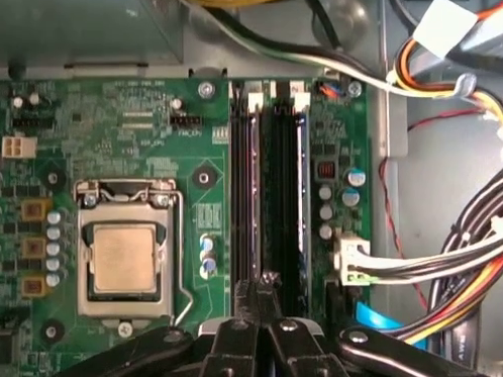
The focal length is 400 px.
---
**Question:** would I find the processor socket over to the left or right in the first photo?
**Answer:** left

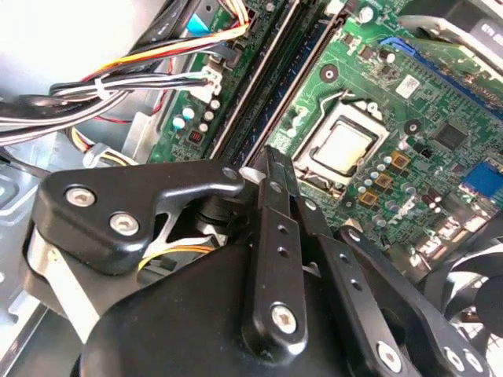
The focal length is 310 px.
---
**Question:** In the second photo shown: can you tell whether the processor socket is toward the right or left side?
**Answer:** right

